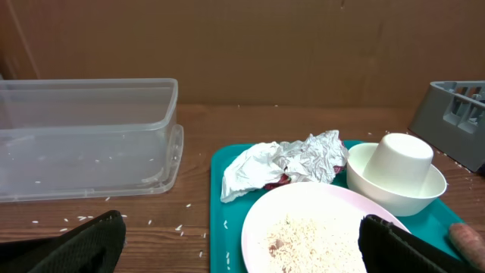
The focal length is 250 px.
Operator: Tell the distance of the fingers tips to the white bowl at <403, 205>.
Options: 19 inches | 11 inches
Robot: 11 inches
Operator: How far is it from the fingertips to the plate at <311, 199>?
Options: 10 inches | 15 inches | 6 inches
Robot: 10 inches
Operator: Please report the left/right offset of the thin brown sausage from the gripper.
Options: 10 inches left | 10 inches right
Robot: 10 inches right
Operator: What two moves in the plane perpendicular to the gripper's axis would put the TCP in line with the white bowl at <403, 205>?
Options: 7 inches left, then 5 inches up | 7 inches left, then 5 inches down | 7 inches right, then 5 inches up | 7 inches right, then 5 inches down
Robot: 7 inches right, then 5 inches down
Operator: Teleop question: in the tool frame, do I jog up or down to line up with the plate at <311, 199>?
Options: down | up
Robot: down
